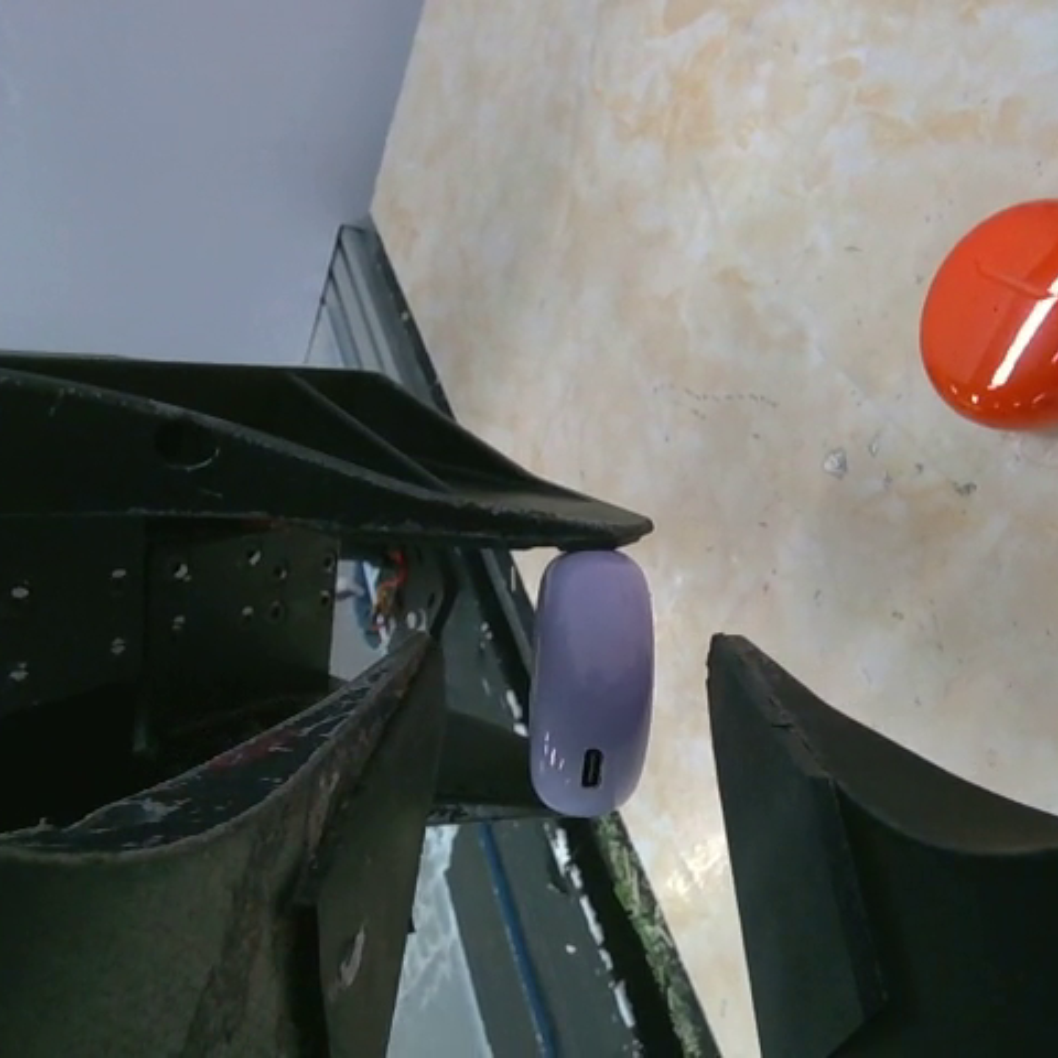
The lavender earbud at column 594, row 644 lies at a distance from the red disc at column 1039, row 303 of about 12 cm.
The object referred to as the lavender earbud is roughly 4 cm long.
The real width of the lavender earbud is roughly 2 cm.
